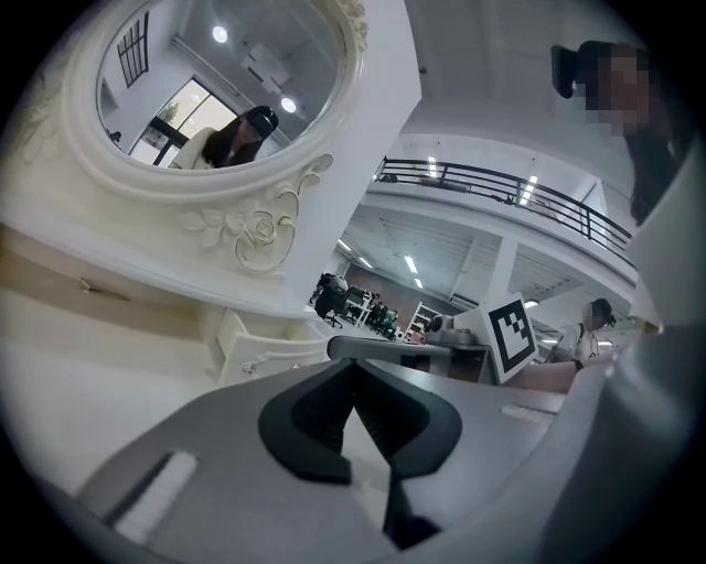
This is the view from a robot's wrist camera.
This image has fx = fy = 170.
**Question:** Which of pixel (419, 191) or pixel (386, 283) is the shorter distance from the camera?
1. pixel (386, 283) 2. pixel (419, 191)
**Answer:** 2

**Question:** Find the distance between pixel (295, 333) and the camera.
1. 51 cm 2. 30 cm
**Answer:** 2

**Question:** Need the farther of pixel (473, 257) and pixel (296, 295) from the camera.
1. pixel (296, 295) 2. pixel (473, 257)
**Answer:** 2

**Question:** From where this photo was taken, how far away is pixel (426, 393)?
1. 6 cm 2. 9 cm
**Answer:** 1

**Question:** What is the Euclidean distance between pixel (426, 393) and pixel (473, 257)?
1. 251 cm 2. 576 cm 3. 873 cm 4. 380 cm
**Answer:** 4

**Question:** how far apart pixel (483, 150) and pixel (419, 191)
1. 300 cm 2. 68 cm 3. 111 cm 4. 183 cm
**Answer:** 1

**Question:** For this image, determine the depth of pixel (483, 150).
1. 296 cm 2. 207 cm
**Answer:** 1

